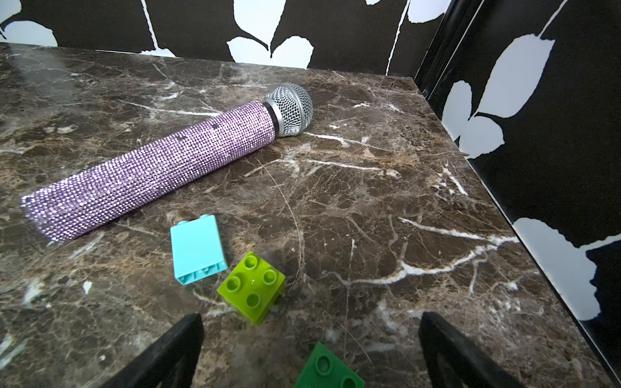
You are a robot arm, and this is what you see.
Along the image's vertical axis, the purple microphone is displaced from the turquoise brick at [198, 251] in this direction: up.
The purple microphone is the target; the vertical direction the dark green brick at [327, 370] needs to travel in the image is up.
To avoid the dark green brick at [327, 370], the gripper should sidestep left.
